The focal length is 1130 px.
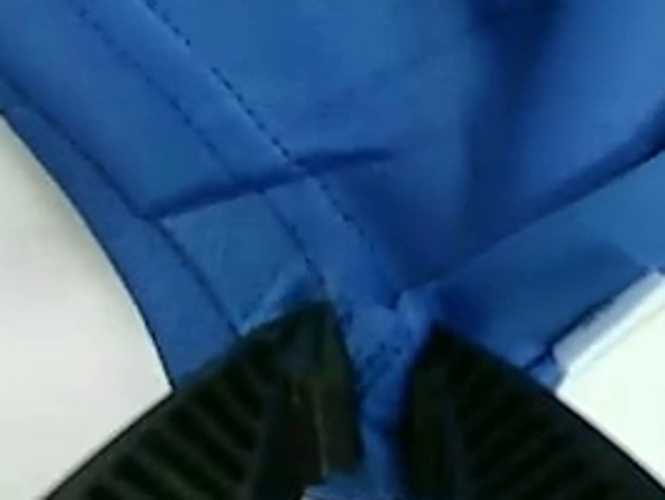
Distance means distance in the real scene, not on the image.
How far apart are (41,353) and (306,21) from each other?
0.240 ft

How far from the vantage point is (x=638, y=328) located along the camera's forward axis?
183 millimetres

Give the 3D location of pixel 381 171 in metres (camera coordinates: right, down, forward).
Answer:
(0.007, -0.012, 0.173)

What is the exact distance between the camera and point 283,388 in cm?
11.6

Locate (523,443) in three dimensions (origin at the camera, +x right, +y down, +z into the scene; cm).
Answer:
(1.8, 1.8, 10.5)

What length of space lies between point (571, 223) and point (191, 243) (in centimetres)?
5.8

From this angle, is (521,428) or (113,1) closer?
(521,428)

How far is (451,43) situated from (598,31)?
0.022 metres

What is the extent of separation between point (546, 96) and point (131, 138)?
0.062m

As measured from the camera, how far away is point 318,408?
0.119 meters

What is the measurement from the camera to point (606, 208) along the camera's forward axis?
0.545 ft

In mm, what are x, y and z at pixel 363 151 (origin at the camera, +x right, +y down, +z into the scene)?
(5, -15, 172)

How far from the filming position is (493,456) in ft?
0.344

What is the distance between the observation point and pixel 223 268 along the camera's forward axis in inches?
6.96

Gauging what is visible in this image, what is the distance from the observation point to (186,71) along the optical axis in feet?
0.553

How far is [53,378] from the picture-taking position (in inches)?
7.76

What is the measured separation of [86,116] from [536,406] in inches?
3.51

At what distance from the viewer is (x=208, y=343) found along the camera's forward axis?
0.181m

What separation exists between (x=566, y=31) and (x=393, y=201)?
1.46 inches

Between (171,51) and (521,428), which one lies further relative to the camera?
(171,51)
